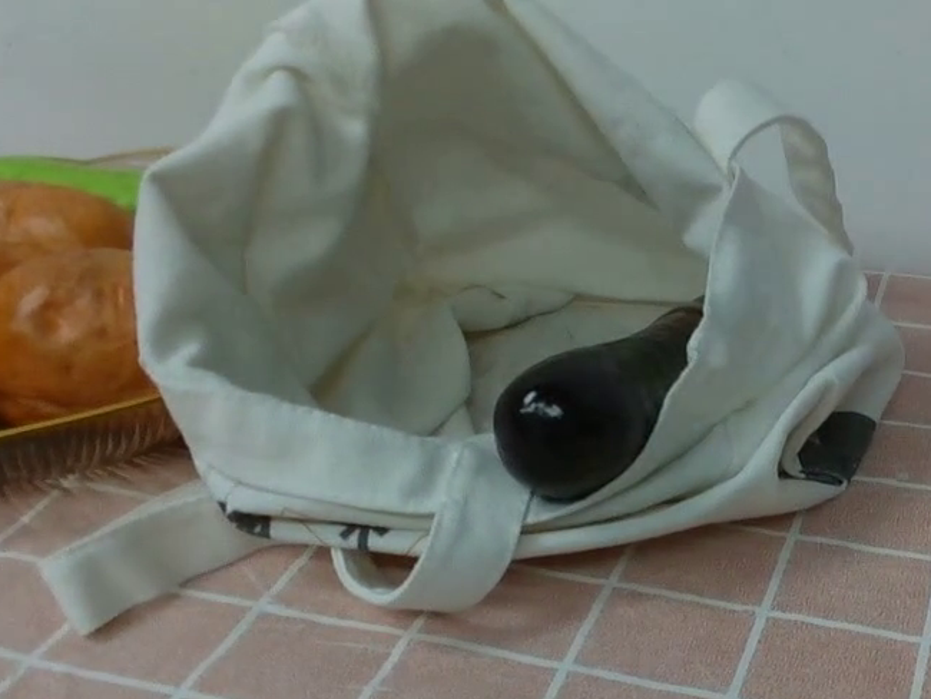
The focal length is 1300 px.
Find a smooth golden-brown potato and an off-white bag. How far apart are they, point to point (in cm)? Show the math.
Smooth golden-brown potato: pixel (49, 344), depth ≈ 41.7 cm
Off-white bag: pixel (437, 212), depth ≈ 48.3 cm
Difference in the image plane ≈ 12.7 cm
Depth difference = 48.3 - 41.7 = 6.6 cm
Distance = √(difference in the image plane² + depth difference²) = √(12.7² + 6.6²) = 14.3 cm
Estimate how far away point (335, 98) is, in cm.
40.0
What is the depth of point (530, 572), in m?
0.405
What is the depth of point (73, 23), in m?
0.620
